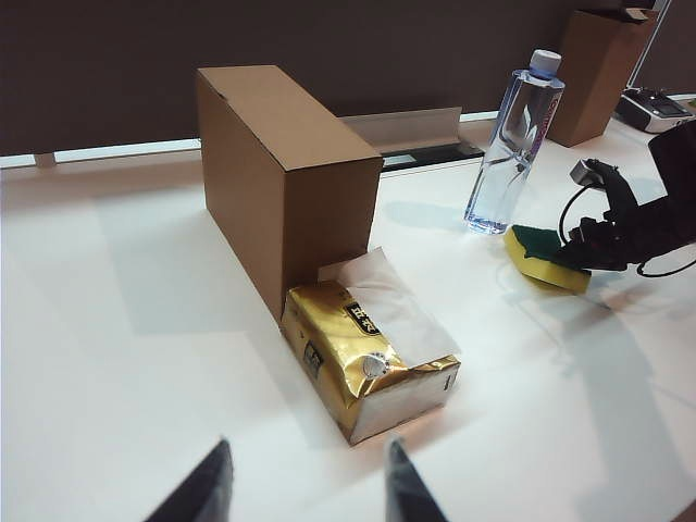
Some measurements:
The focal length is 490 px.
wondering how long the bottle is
close to 23.4 centimetres
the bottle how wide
Roughly 6.1 centimetres.
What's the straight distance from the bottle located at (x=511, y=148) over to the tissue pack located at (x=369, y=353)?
35.9 centimetres
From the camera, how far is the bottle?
The bottle sits about 61.1 centimetres away.
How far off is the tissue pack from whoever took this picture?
Depth: 38.6 centimetres.
